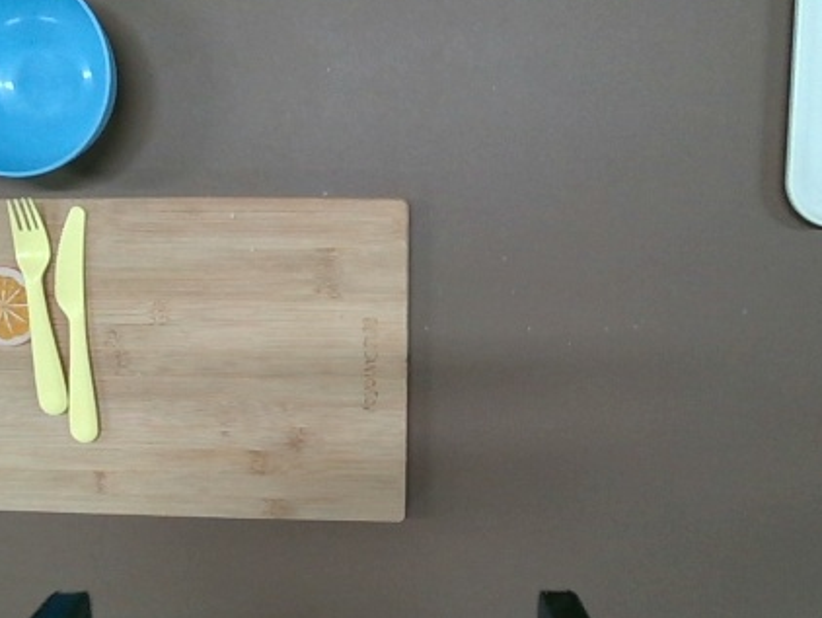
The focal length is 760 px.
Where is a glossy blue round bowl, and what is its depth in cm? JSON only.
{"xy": [10, 51], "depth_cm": 52.2}
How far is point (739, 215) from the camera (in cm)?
53.1
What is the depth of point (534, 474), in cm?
56.9
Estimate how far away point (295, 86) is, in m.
0.532
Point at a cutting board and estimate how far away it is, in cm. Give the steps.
Position in the image: (248, 318)
Edge pixels: (185, 515), (189, 200)
Size in the image = sqrt((189 - 185)^2 + (515 - 200)^2) = 315 px
Physical size: about 23.8 cm
Distance from the camera = focal length * physical size / size in the image = 760 * 23.8 / 315 = 57.4 cm
